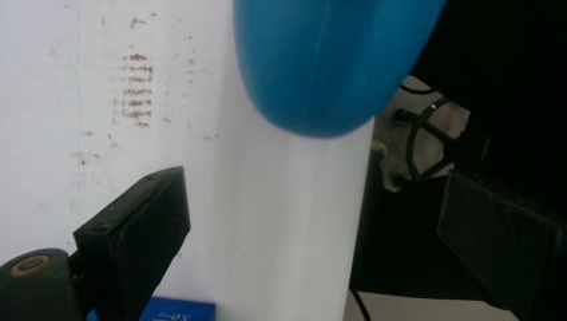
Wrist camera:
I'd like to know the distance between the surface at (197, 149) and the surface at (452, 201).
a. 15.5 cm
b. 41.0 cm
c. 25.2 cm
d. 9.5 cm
c
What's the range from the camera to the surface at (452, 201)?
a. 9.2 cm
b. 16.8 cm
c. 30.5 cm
a
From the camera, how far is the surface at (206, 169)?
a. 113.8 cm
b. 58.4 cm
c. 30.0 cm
c
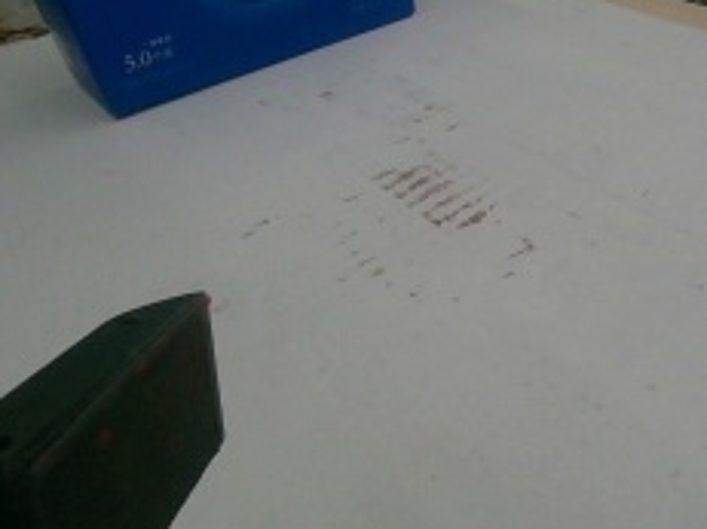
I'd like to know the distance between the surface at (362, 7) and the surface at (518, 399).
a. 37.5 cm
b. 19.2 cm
a
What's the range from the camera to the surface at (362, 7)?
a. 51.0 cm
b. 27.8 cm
a
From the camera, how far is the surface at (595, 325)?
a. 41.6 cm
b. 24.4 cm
b
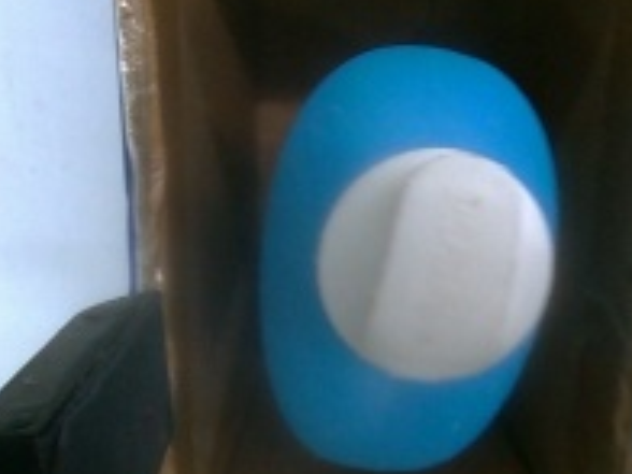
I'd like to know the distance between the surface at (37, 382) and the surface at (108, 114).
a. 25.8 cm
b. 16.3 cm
a
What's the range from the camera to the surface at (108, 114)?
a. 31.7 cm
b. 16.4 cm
a
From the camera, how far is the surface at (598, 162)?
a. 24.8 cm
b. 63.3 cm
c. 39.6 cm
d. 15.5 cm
d
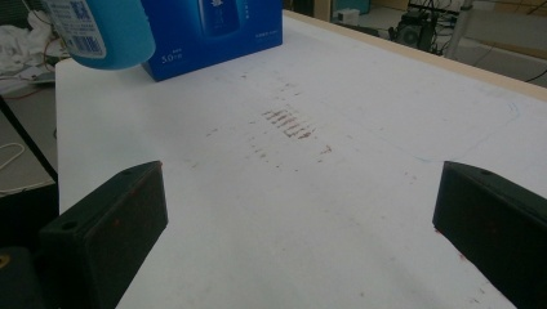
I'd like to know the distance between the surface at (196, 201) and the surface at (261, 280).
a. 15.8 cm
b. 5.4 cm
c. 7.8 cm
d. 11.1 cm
d
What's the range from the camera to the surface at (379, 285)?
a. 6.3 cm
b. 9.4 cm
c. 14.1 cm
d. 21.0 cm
d
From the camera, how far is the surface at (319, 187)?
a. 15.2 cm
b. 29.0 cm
b
